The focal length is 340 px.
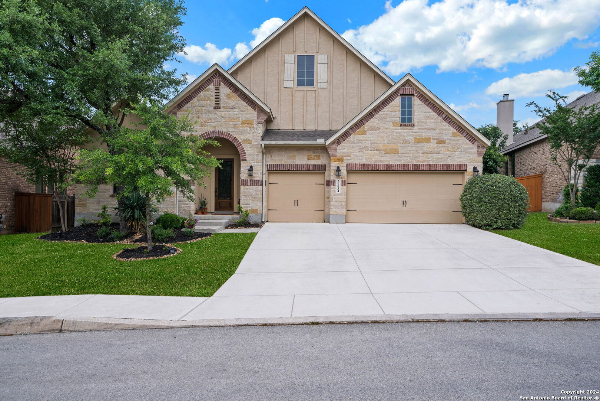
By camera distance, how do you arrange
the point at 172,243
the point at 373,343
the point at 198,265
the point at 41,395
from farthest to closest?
the point at 172,243 > the point at 198,265 > the point at 373,343 > the point at 41,395

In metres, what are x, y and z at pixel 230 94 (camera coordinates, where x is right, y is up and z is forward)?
(-2.99, 4.55, 14.62)

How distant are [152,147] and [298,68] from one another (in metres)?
10.5

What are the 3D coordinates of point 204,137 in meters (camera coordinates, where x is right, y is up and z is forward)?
(-4.11, 2.69, 14.71)

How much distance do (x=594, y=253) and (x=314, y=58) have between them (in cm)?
1360

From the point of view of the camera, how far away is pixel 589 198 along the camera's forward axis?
16.5 meters

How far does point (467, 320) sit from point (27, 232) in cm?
1926

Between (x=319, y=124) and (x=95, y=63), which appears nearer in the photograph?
(x=95, y=63)

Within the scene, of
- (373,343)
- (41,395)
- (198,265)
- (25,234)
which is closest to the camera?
(41,395)

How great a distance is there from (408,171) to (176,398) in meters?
13.1

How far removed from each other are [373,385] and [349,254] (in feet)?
20.1

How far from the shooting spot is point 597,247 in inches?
364

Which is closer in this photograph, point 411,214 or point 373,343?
point 373,343

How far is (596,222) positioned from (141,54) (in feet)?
61.9

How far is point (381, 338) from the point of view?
4230 millimetres

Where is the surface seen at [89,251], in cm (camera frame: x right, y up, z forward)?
(-600, -145, 975)

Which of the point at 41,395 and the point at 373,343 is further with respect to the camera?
the point at 373,343

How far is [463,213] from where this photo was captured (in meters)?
13.8

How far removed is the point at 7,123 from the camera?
41.2 feet

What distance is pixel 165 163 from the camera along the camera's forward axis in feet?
28.8

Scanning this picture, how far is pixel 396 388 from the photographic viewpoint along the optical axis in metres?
3.05

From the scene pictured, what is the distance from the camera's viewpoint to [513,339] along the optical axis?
4.12 m

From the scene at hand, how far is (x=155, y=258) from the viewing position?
871 cm
